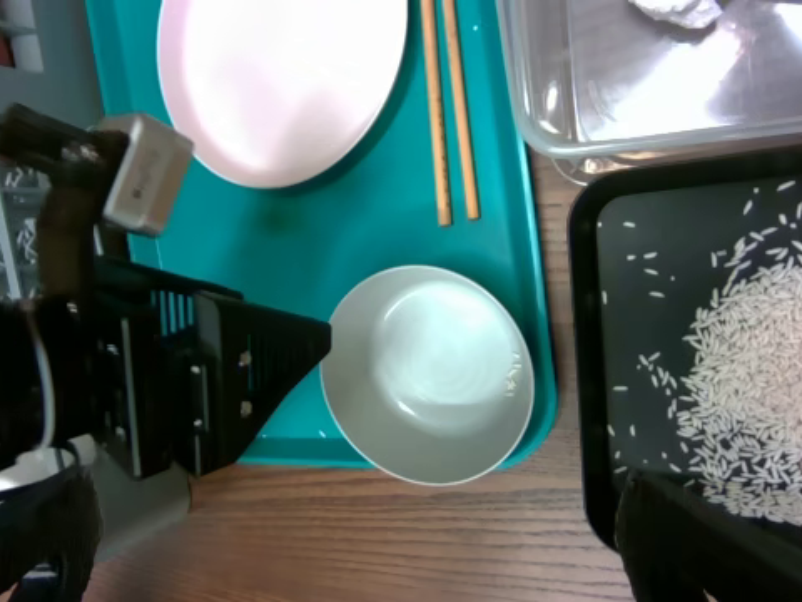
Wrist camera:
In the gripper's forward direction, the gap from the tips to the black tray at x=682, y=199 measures 189 mm.
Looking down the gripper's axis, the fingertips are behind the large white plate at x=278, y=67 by 314 mm.
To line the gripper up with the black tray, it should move 158 mm right and 6 mm up.
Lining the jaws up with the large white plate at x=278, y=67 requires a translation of 53 mm left and 62 mm up.
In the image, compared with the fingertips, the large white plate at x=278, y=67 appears higher.
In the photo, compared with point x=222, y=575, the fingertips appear higher.
